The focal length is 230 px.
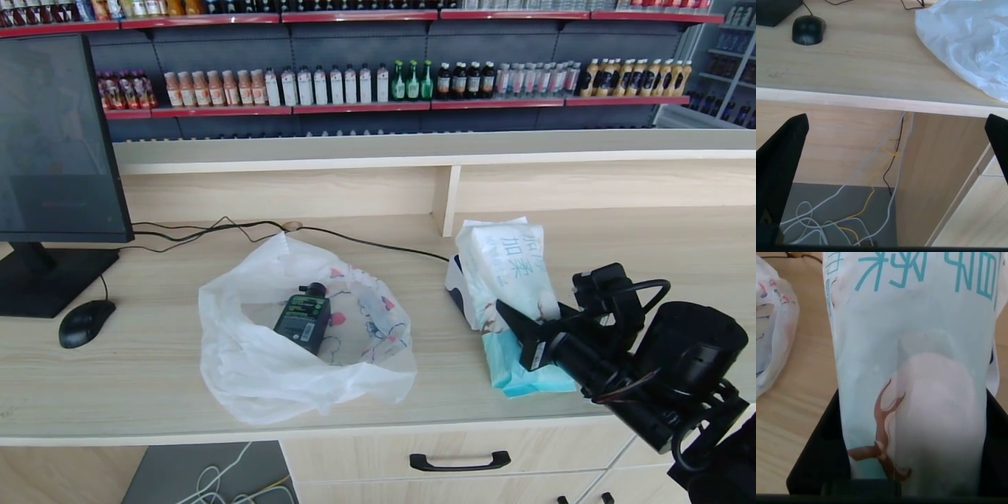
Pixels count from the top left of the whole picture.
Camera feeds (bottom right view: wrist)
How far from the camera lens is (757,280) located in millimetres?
306

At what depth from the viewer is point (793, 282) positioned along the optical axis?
343 millimetres

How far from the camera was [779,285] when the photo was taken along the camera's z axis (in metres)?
0.286

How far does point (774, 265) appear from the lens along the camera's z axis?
15.61 inches

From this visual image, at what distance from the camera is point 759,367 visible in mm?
226

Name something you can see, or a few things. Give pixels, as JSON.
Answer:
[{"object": "pack", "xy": [914, 357]}]
